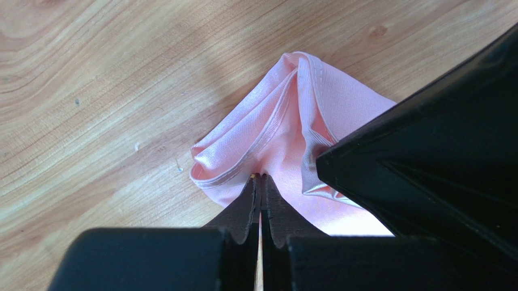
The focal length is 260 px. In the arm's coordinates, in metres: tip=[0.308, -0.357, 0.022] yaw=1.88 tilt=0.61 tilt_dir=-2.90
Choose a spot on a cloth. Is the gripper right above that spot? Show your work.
Cloth: at (308, 105)
Spot straight below the gripper: (260, 174)
Offset right in the picture ~ 0.022 m
Offset up in the picture ~ 0.045 m
Picture right, in the arm's axes = (cos(yaw), sin(yaw)) = (cos(1.88), sin(1.88)) = (-0.304, 0.953)
Picture up, in the arm's axes = (-sin(yaw), cos(yaw)) = (-0.953, -0.304)
Move = offset right * picture right + offset up * picture up = 0.022 * (-0.304, 0.953) + 0.045 * (-0.953, -0.304) = (-0.050, 0.007) m
Target = tip + move = (0.308, -0.357) + (-0.050, 0.007) = (0.258, -0.350) m
Length of the move = sqrt((-0.050)**2 + 0.007**2) = 0.050 m
Lined up (within 0.02 m)? 0.050 >= 0.02, so no
